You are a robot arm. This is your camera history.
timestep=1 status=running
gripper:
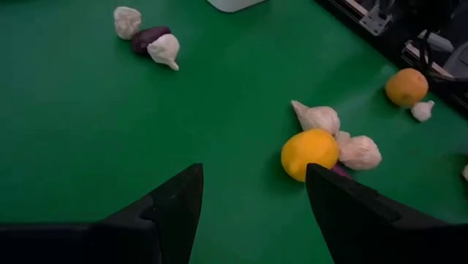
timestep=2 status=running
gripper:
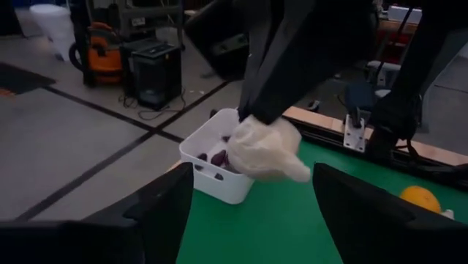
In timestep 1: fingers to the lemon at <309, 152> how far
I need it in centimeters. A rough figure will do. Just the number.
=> 12
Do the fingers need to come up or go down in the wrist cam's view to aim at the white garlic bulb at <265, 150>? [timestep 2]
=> up
